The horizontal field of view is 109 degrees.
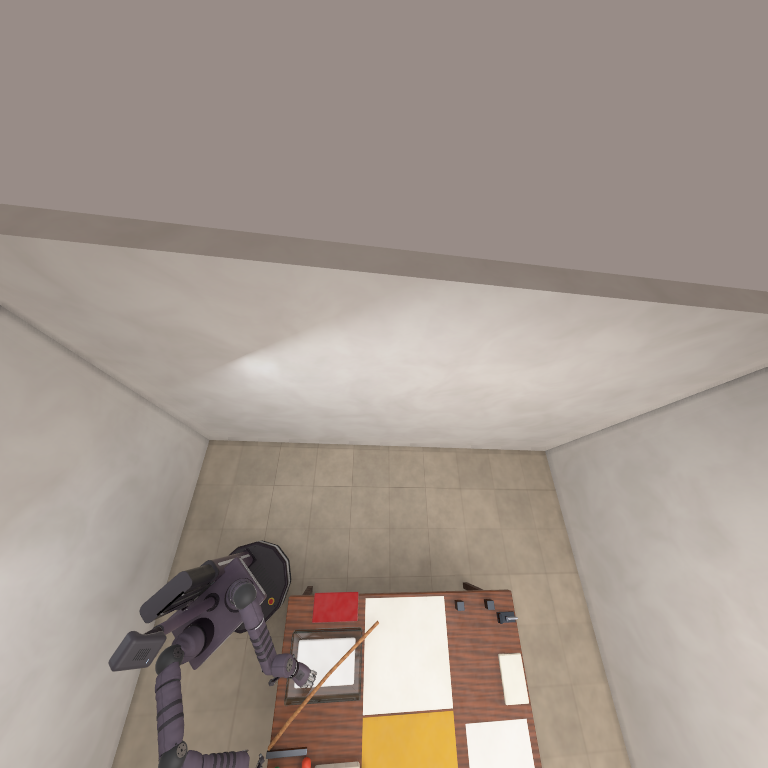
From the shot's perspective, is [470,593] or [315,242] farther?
[470,593]

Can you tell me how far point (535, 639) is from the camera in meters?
2.510

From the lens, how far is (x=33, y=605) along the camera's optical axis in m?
1.349

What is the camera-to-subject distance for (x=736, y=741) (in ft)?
5.384

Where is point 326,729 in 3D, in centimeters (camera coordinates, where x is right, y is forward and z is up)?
(-33.5, 159.4, -201.0)

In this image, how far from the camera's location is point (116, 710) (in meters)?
1.902

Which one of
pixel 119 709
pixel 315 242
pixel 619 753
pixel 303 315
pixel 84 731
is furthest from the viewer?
pixel 619 753

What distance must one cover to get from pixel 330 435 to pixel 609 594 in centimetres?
294.1

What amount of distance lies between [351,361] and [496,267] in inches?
33.51

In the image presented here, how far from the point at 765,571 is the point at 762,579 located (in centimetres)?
5.3

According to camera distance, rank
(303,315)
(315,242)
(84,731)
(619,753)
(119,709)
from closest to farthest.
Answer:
(315,242) → (303,315) → (84,731) → (119,709) → (619,753)

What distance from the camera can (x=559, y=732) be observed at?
88.49 inches

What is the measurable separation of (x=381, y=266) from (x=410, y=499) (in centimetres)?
254.8

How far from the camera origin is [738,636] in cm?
165.8

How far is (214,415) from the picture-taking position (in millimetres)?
2304

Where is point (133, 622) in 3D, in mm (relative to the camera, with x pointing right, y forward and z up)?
(-1839, 2011, -1751)

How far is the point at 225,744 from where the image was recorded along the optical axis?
1.996 m

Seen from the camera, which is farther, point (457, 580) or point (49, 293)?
point (457, 580)

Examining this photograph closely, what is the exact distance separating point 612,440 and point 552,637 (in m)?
1.904

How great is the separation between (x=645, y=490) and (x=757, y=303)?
163.4 cm

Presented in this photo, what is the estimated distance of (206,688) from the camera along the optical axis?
2.112m

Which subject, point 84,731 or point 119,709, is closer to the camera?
point 84,731

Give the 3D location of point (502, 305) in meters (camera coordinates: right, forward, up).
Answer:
(0.502, 1.161, 0.333)
